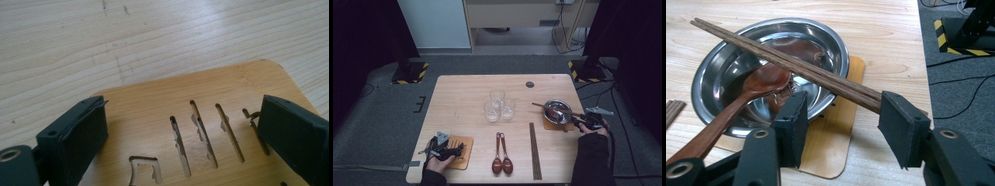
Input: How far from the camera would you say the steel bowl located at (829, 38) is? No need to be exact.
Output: 7 in
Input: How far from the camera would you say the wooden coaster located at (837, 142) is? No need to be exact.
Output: 6 in
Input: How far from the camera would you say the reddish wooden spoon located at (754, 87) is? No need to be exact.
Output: 6 in
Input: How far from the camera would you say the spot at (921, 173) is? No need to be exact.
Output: 5 in
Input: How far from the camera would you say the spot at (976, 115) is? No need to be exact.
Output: 31 in
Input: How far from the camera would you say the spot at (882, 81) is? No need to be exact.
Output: 8 in
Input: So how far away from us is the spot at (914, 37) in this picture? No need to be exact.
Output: 9 in
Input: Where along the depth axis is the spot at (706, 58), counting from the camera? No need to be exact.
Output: 6 in
